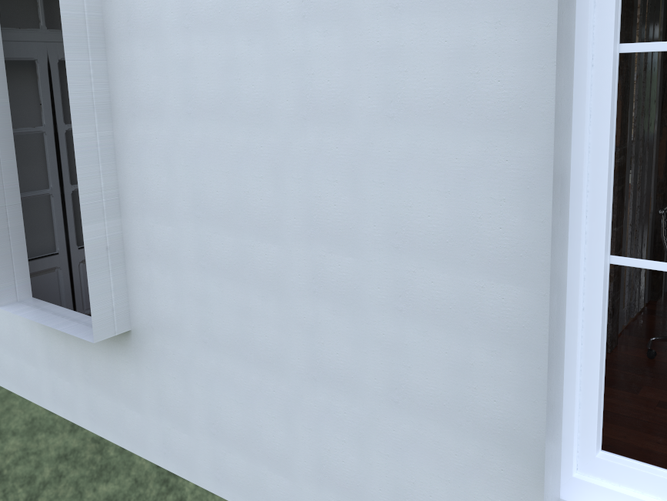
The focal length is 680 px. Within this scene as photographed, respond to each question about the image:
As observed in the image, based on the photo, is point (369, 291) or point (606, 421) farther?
point (606, 421)

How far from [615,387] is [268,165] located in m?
2.74

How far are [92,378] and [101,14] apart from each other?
1925mm

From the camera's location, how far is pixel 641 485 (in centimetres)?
186

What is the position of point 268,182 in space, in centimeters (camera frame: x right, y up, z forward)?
(-25, 26, 265)

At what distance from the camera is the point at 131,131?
313 cm

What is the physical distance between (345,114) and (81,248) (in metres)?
3.29

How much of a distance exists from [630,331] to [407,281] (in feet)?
10.9

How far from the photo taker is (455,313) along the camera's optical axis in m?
2.25

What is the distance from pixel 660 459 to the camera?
3397 millimetres

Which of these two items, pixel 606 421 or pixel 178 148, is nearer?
pixel 178 148

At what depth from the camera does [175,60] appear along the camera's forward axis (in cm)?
284

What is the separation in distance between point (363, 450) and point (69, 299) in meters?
3.12

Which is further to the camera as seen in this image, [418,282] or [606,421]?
[606,421]

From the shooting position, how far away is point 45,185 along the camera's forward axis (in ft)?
16.7

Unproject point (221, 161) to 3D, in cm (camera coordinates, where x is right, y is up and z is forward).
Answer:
(-46, 37, 279)

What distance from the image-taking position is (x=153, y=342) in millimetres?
3365

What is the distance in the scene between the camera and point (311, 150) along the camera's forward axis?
248 cm

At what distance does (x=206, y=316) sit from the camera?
10.1ft

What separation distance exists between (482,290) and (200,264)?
136cm

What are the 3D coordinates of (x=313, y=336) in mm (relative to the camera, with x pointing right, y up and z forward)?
(-77, -333, 2681)

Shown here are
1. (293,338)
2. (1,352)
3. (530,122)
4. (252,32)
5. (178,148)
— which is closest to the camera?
(530,122)

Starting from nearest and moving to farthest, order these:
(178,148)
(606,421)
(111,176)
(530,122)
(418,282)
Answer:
1. (530,122)
2. (418,282)
3. (178,148)
4. (111,176)
5. (606,421)
